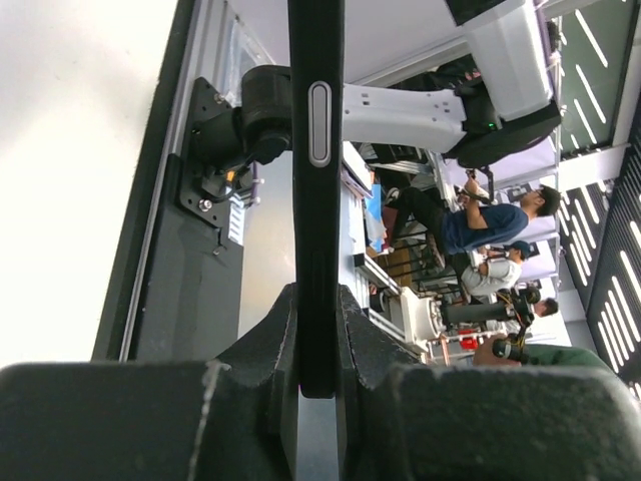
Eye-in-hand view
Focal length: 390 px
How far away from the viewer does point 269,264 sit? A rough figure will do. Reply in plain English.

The range from the camera to point 269,264 is 56 centimetres.

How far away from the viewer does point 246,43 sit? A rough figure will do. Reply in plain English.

The range from the camera to point 246,43 is 66 centimetres.

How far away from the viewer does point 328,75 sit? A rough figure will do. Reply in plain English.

The range from the camera to point 328,75 is 9 centimetres.

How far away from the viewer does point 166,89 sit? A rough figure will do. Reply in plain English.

The range from the camera to point 166,89 is 46 centimetres.

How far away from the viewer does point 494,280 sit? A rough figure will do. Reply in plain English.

The range from the camera to point 494,280 is 407 centimetres.

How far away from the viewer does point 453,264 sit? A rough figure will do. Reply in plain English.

The range from the camera to point 453,264 is 415 centimetres.

